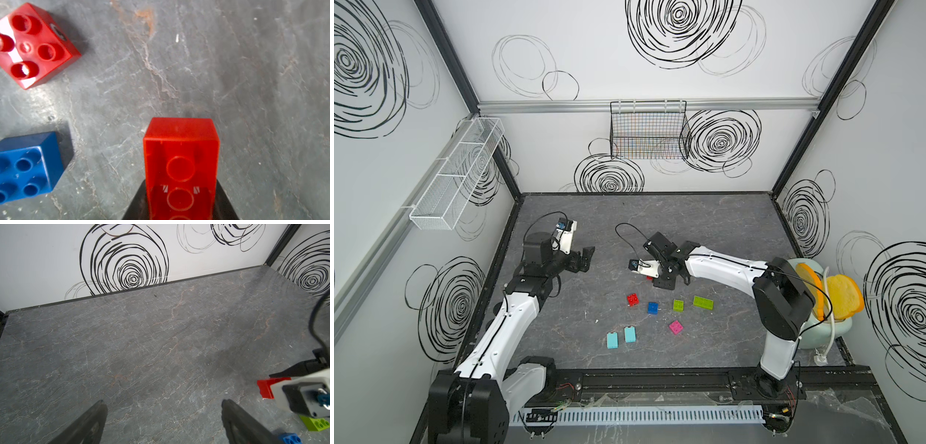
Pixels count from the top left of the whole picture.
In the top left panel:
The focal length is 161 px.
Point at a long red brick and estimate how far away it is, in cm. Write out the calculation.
Position in the image: (180, 172)
Endpoints: (145, 177), (216, 177)
Size in the image = 216 - 145 = 71 px
Physical size ~ 2.9 cm
Depth = focal length * physical size / size in the image = 161 * 2.9 / 71 = 6.6 cm
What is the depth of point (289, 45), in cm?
15.4
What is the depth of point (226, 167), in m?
0.16
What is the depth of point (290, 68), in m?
0.16
